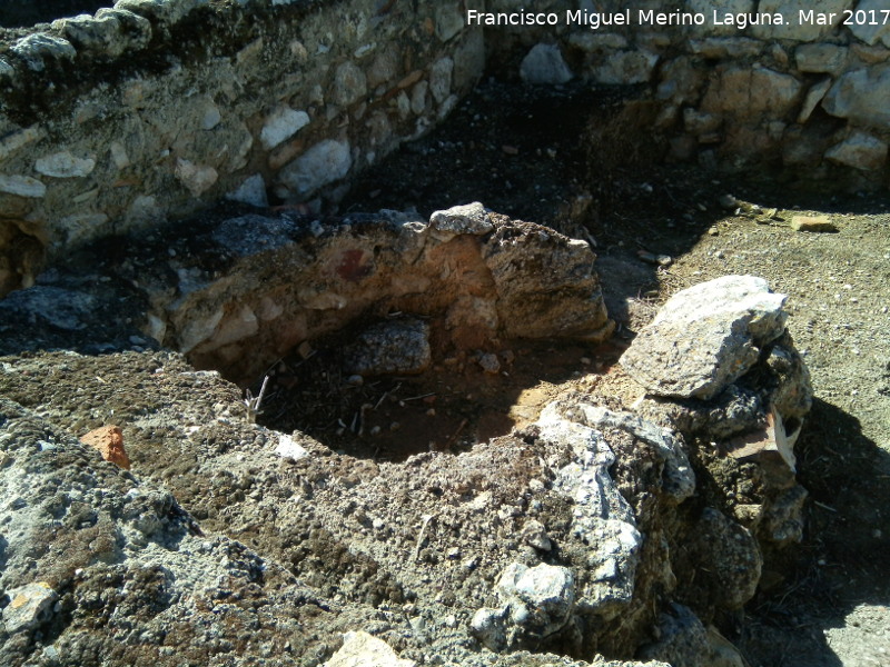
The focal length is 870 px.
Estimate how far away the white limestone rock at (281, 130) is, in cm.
366.0
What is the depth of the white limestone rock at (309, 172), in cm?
389.8
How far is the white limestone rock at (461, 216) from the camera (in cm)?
349.8
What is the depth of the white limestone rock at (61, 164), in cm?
293.8
